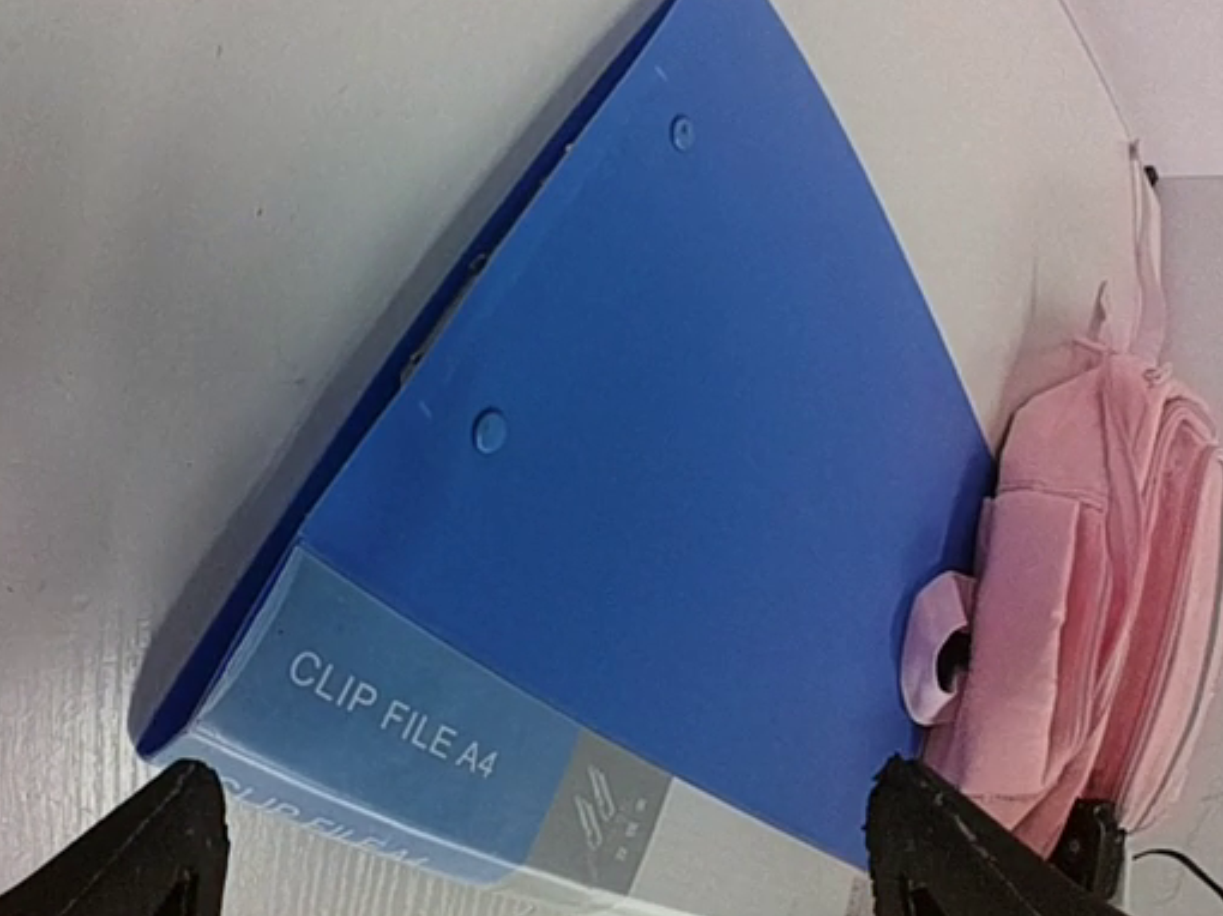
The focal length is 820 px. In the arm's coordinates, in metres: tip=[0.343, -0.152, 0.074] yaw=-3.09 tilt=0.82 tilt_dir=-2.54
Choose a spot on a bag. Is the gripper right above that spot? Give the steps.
Bag: pixel (1061, 672)
Going straight down, the gripper lands at: (341, 675)
Error right in the picture ~ 0.287 m
Error up in the picture ~ -0.077 m
Picture right, in the arm's axes = (cos(yaw), sin(yaw)) = (cos(-3.09), sin(-3.09)) = (-0.999, -0.052)
Picture up, in the arm's axes = (-sin(yaw), cos(yaw)) = (0.052, -0.999)
Move = error right * picture right + error up * picture up = 0.287 * (-0.999, -0.052) + (-0.077) * (0.052, -0.999) = (-0.291, 0.062) m
Target = tip + move = (0.343, -0.152) + (-0.291, 0.062) = (0.052, -0.090) m
Distance to move = sqrt((-0.291)**2 + 0.062**2) = 0.298 m
Lined up (within 0.02 m)? 0.298 >= 0.02, so no
